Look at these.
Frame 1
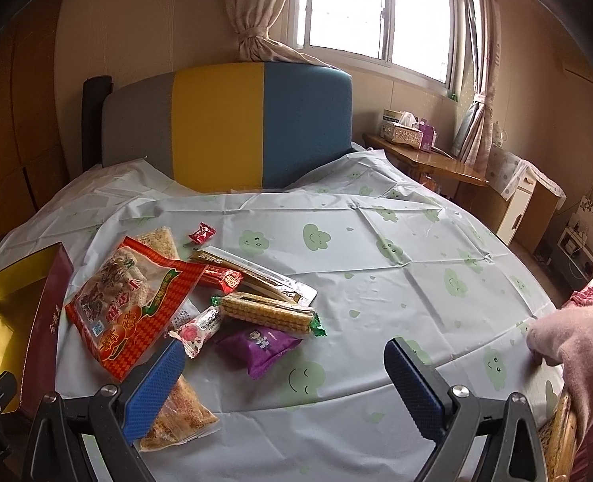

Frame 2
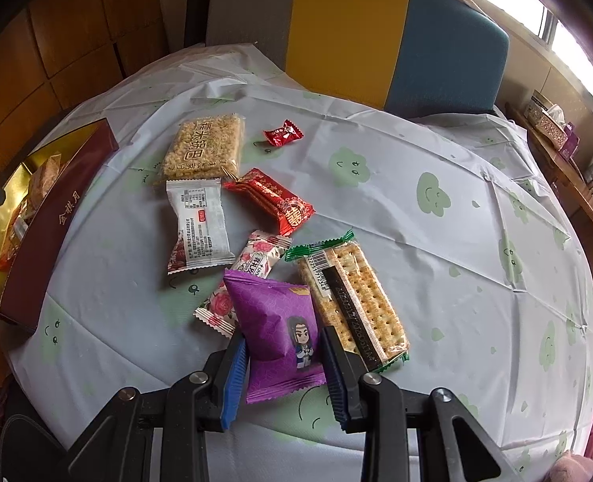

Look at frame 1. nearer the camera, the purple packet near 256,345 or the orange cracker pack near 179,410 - the orange cracker pack
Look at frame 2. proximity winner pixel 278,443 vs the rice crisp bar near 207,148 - pixel 278,443
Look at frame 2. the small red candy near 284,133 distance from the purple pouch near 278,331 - 22 centimeters
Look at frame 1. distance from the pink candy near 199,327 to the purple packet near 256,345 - 6 centimeters
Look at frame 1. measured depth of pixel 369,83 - 110 centimeters
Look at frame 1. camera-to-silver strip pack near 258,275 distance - 29 centimeters
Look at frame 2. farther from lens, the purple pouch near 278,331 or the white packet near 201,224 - the white packet
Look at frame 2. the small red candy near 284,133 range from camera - 25 centimeters
